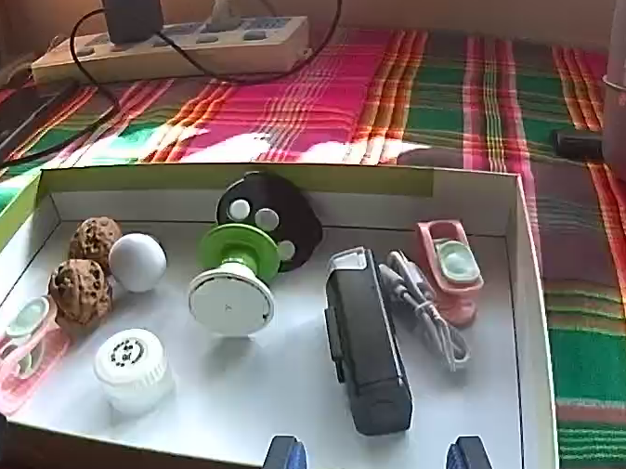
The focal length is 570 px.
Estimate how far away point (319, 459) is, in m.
0.185
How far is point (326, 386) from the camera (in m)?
0.206
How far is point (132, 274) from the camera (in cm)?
23.0
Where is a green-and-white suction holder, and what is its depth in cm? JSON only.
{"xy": [232, 302], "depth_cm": 20.8}
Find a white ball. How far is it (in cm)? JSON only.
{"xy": [139, 264], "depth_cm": 22.9}
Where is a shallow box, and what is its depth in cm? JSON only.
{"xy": [242, 390], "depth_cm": 20.5}
